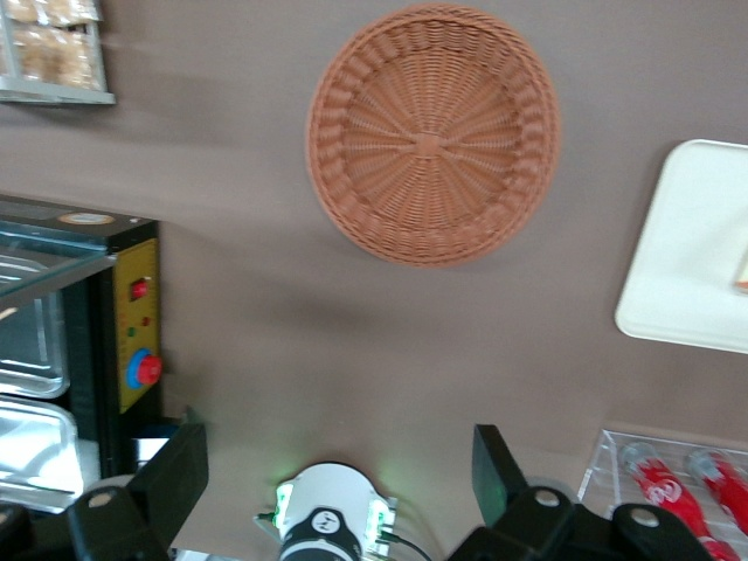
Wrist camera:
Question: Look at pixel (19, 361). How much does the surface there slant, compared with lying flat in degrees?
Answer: 6 deg.

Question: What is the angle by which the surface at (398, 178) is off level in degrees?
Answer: 0 deg.

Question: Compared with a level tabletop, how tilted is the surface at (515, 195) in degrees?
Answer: 56 deg.

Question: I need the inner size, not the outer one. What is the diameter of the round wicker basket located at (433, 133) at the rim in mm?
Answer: 276 millimetres.

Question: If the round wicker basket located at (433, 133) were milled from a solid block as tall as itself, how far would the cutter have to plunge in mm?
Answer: 44 millimetres.

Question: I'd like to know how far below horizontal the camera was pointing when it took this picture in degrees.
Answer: 71 deg.

